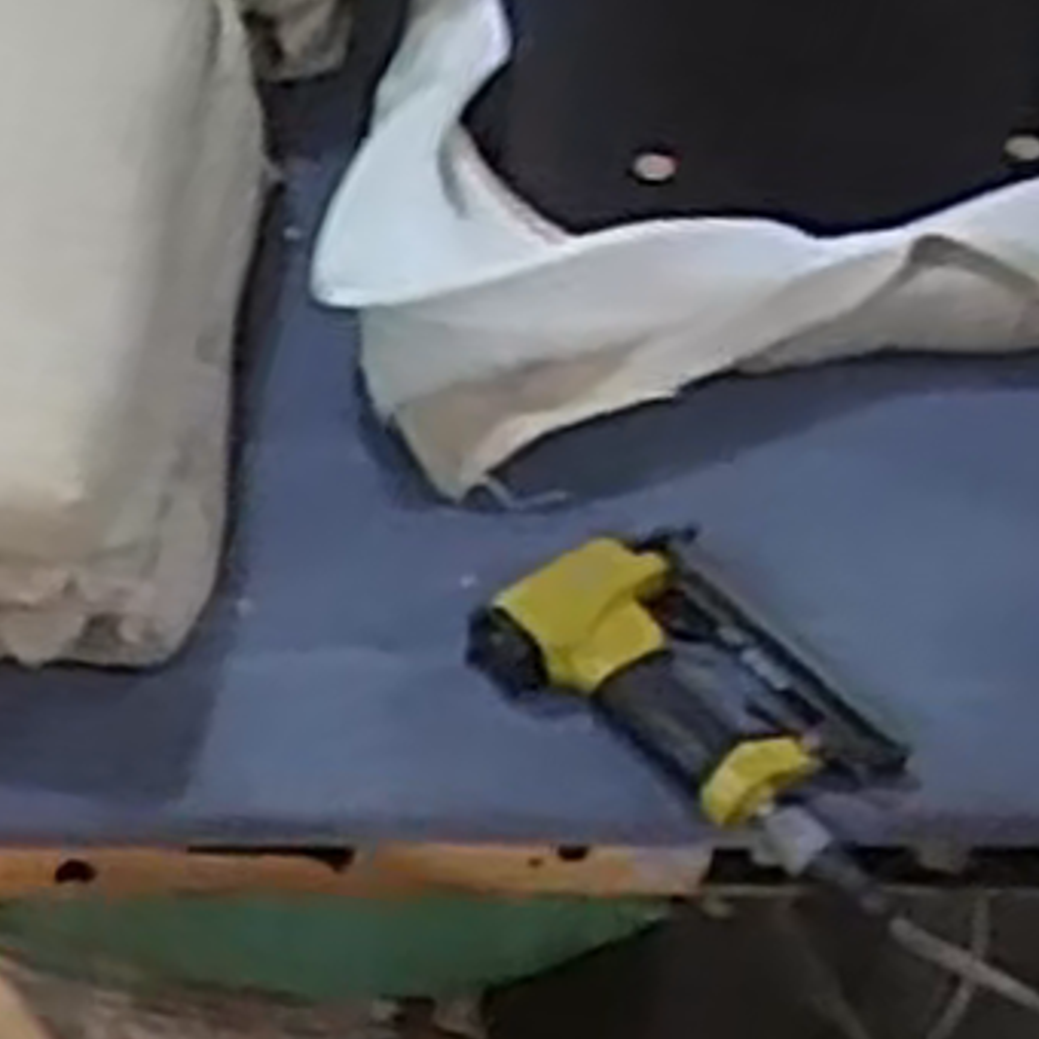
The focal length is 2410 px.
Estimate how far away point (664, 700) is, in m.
1.184
